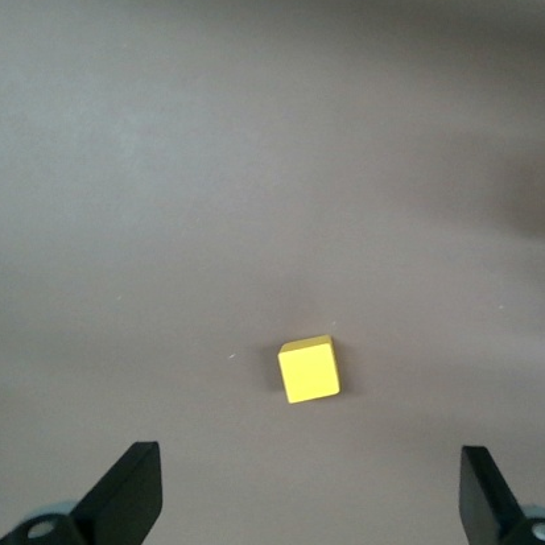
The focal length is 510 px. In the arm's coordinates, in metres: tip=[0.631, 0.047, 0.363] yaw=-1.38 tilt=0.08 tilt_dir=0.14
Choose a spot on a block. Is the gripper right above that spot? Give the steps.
Block: at (312, 368)
Spot straight below the gripper: (334, 319)
Error right in the image ≈ -0.021 m
Error up in the image ≈ -0.041 m
Image right, in the arm's axes = (cos(yaw), sin(yaw)) = (cos(-1.38), sin(-1.38)) = (0.190, -0.982)
Image up, in the arm's axes = (-sin(yaw), cos(yaw)) = (0.982, 0.190)
Move = error right · image right + error up · image up = -0.021 · (0.190, -0.982) + (-0.041) · (0.982, 0.190) = (-0.044, 0.013) m
Target = tip + move = (0.631, 0.047) + (-0.044, 0.013) = (0.587, 0.060) m
Distance to move = √((-0.044)² + 0.013²) = 0.046 m
Lined up (within 0.02 m)? 0.046 ≥ 0.02, so no
